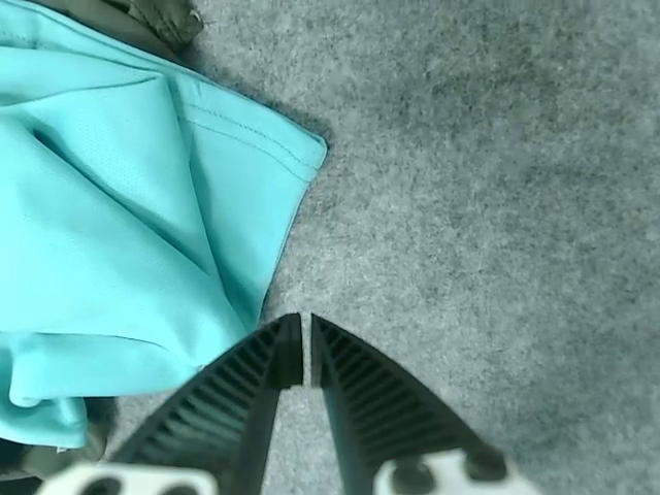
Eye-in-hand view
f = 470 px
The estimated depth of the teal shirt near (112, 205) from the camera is 0.152m.
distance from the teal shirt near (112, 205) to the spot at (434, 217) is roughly 0.112m
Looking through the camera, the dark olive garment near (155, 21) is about 0.154m away.
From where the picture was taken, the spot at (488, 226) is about 0.173m away.
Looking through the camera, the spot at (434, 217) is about 0.175m away.
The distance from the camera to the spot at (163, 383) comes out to 0.173m.
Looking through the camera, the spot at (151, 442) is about 0.085m away.
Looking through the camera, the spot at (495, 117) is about 0.163m away.
